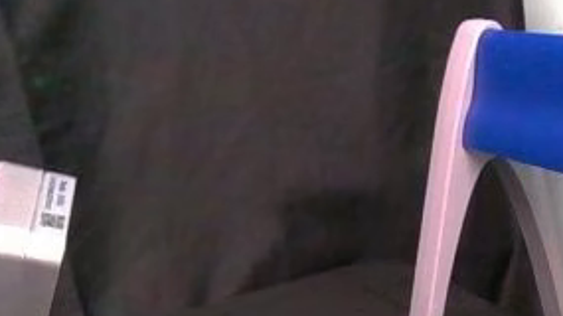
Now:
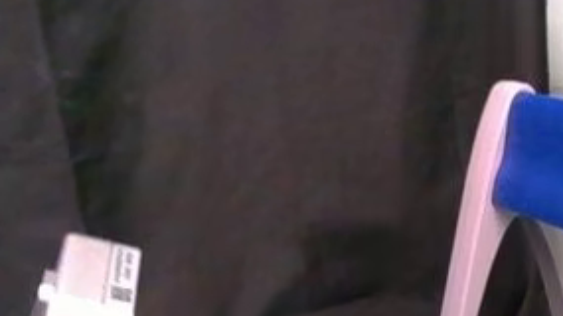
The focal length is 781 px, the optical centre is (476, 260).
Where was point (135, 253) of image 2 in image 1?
[70, 182]
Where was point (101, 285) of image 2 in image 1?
[30, 212]
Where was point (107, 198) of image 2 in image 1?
[75, 169]
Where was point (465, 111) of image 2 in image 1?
[439, 69]
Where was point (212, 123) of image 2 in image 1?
[180, 89]
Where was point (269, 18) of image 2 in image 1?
out of view
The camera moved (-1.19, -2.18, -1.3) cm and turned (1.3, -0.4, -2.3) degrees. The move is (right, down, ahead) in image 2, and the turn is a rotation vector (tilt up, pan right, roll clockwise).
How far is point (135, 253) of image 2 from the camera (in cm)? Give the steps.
In image 1: (70, 182)
Lens distortion: small
Corrected for the turn = (70, 182) rotated by (-1.3, 0.4, 2.3) degrees = (81, 184)
Parallax in y = 184 - 253 = -69 px
Pixels from centre = 184 - 260 = -76 px
Depth = (focal length * move down - pixels from centre * move ahead) / parallax = (781 * (-2.18) - (-76) * (-1.3)) / (-69) = (-1702.58 - 98.8) / (-69) = -1801.38 / (-69) = 26.1 cm
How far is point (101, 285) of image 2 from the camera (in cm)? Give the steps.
In image 1: (30, 212)
Lens distortion: small
Corrected for the turn = (30, 212) rotated by (-1.3, 0.4, 2.3) degrees = (40, 212)
Parallax in y = 212 - 285 = -73 px
Pixels from centre = 212 - 260 = -48 px
Depth = (focal length * move down - pixels from centre * move ahead) / parallax = (781 * (-2.18) - (-48) * (-1.3)) / (-73) = (-1702.58 - 62.4) / (-73) = -1764.98 / (-73) = 24.2 cm
